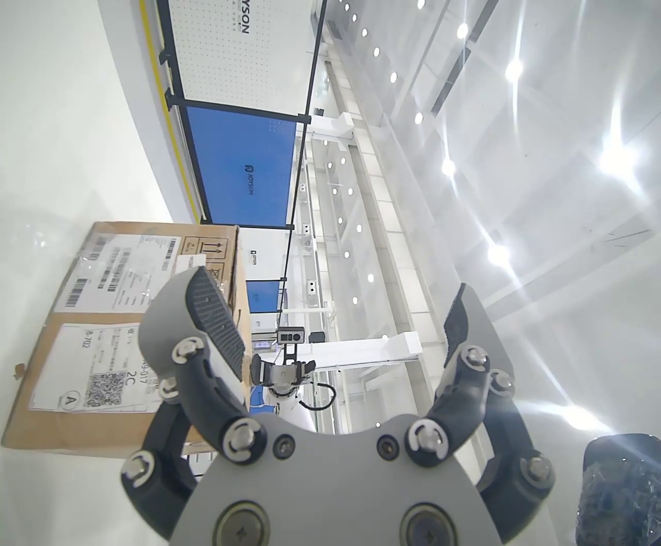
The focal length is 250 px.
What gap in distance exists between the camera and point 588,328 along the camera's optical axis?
2.932m

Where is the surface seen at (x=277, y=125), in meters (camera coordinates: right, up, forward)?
(-0.560, 1.355, 2.221)

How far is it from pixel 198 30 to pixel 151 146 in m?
0.852

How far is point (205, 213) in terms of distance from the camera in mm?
2968

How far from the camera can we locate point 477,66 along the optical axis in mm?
3966

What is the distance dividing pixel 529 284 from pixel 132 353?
184.77 inches

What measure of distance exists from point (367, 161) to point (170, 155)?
17.897 feet

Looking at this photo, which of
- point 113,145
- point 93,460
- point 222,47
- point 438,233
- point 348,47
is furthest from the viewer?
point 348,47

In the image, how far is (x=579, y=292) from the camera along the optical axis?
3072 mm

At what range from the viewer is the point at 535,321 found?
11.732 feet

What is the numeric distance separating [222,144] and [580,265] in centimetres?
452.8

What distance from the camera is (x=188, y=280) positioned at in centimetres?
9.4

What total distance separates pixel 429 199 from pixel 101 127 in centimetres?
582.5

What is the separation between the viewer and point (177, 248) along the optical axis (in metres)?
0.281

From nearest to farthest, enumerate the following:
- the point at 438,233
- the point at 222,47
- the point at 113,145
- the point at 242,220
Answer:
the point at 113,145
the point at 222,47
the point at 242,220
the point at 438,233

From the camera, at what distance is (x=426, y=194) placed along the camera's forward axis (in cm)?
549.5

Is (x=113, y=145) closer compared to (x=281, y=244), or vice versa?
(x=113, y=145)

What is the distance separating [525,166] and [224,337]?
4.819 m

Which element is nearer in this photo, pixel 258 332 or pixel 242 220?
pixel 242 220

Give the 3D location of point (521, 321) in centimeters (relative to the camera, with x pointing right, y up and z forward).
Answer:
(286.7, -76.2, 378.0)

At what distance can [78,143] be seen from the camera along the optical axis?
24.1 centimetres

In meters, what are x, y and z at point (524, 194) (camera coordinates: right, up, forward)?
(2.846, 1.204, 3.668)
